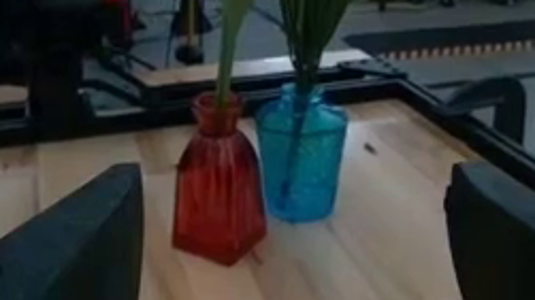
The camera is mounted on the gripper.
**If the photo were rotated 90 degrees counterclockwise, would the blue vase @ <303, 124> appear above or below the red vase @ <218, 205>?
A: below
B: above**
B

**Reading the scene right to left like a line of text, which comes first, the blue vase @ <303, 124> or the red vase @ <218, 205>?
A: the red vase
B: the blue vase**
B

